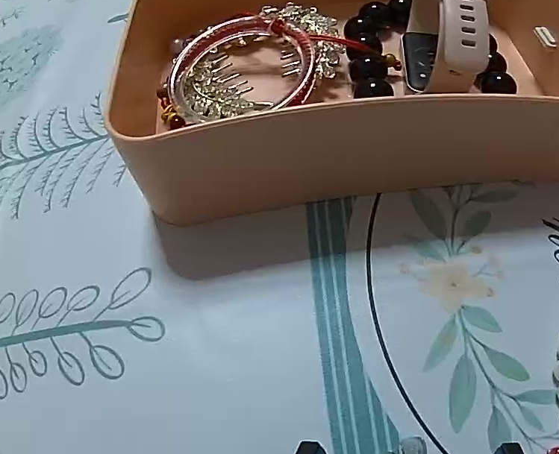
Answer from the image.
Q1. So how far away from us is the peach box @ [377, 162] in this picture? Answer in metres. A rough figure will do. Just the number.
A1. 0.15

Q2. i need the depth for the pink watch @ [450, 29]
Answer in metres. A rough figure will do. Just the number.
A2. 0.14

Q3. I want to know how far the point at [280, 95] is from the camera. Answer in metres. A rough figure will do. Just the number.
A3. 0.19

Q4. What's the range from the camera to the point at [415, 381]? Answer in metres. A rough figure will do. Just the number.
A4. 0.13

